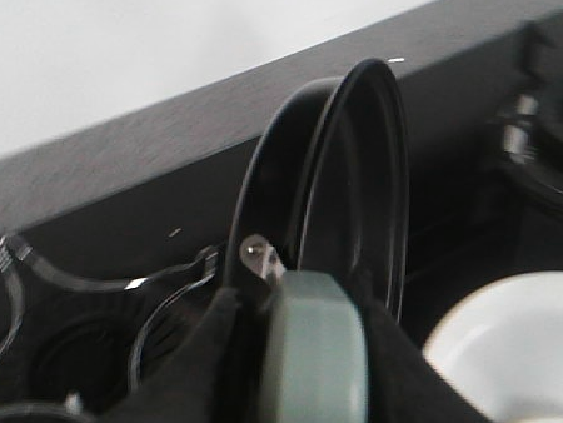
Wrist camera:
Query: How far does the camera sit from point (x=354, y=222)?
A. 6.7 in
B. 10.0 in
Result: B. 10.0 in
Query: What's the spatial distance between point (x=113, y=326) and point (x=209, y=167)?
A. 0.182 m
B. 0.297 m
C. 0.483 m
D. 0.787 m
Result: A. 0.182 m
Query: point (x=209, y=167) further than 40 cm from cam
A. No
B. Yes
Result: B. Yes
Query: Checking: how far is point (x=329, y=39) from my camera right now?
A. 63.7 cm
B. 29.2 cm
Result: A. 63.7 cm
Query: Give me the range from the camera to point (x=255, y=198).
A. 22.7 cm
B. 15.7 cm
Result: B. 15.7 cm
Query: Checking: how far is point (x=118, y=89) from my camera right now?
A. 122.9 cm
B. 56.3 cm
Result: B. 56.3 cm
